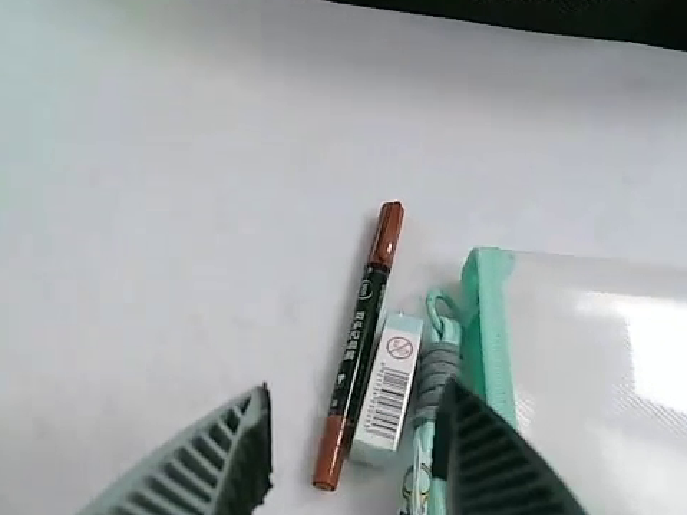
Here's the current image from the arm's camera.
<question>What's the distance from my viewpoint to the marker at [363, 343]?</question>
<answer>roughly 0.260 m</answer>
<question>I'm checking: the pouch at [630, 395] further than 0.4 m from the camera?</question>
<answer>no</answer>
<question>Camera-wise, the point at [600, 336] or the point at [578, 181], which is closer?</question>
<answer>the point at [600, 336]</answer>
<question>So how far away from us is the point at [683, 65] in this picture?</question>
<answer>roughly 0.409 m</answer>
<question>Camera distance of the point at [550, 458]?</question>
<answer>roughly 0.247 m</answer>
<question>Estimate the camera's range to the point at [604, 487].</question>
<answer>roughly 0.241 m</answer>
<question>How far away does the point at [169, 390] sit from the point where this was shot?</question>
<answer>roughly 0.254 m</answer>
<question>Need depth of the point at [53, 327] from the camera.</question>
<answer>roughly 0.269 m</answer>
